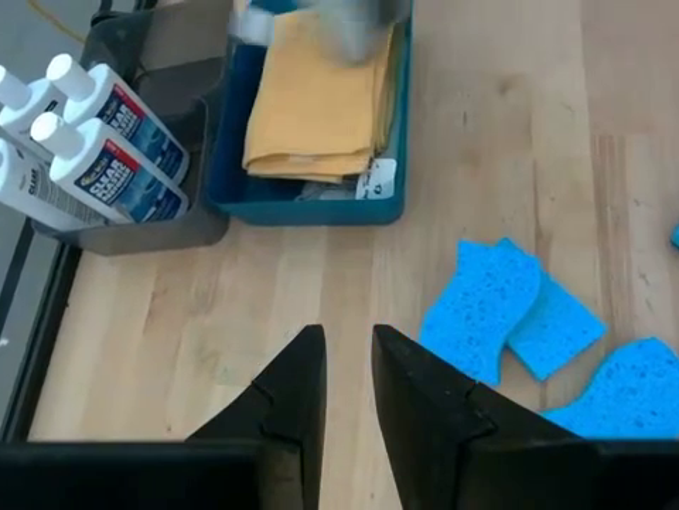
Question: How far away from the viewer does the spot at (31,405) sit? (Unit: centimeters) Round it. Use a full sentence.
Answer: The spot at (31,405) appears at a camera distance of 46 centimeters.

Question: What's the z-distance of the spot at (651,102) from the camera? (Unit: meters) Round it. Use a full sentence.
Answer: Relative to the camera, the spot at (651,102) sits at a depth of 0.43 meters.

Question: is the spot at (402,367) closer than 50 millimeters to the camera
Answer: no

